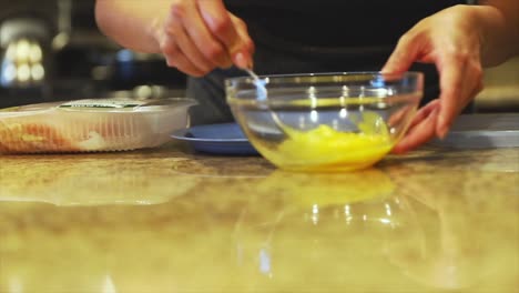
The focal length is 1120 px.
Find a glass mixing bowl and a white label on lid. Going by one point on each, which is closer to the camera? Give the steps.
Glass mixing bowl: pixel (325, 117), depth: about 118.8 cm
White label on lid: pixel (103, 103), depth: about 140.0 cm
Depths: 118.8 < 140.0
Closer: glass mixing bowl
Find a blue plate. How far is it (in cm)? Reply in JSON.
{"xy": [216, 139], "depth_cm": 133.0}
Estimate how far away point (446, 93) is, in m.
1.19
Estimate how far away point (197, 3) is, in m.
1.26
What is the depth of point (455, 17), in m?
1.25
